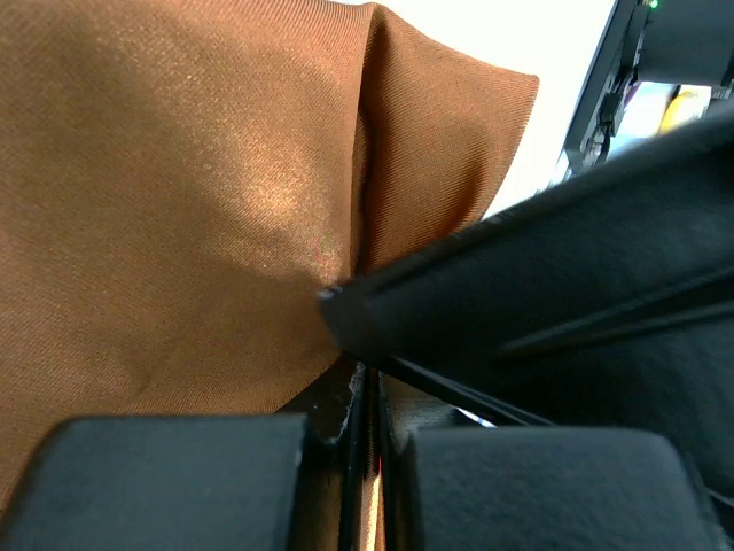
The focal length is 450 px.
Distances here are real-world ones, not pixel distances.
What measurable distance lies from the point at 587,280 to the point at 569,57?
0.705 ft

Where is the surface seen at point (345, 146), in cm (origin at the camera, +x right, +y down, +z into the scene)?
(-0.6, -3.1, 10.6)

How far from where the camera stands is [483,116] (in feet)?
0.385

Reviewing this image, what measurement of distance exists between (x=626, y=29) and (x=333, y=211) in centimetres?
27.5

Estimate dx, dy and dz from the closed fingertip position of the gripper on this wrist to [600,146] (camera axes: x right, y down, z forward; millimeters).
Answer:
(169, -116, 180)

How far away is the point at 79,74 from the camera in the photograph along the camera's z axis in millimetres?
64

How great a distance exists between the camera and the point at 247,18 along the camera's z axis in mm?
79

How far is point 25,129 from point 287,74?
0.044 meters

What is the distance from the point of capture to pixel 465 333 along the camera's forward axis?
0.081m

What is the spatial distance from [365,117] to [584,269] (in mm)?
67

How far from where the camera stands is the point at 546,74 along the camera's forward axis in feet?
0.708

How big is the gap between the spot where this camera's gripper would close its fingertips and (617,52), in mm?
258

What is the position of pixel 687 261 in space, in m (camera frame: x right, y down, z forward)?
(0.046, -0.002, 0.065)

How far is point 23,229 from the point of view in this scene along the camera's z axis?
0.222 feet

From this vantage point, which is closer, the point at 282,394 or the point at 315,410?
the point at 315,410

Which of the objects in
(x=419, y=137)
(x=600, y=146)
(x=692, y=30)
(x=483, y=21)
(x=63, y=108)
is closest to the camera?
(x=63, y=108)

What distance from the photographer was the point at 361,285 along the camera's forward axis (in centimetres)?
8.7

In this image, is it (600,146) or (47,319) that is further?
(600,146)

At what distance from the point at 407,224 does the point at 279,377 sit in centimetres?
5.3

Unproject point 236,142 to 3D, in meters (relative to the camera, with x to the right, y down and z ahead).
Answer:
(-0.026, -0.025, 0.084)

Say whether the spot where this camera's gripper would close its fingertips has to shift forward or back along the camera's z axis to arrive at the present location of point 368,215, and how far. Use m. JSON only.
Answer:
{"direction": "back", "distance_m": 0.028}

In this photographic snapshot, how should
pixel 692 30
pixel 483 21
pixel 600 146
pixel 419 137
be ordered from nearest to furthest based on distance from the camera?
pixel 419 137, pixel 483 21, pixel 692 30, pixel 600 146

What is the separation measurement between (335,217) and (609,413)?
0.071 meters

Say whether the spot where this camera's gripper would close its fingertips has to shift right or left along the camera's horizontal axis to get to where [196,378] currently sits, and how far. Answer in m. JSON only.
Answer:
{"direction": "left", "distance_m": 0.037}

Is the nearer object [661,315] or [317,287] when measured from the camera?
[661,315]

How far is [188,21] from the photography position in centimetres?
7.1

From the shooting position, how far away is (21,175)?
0.213 feet
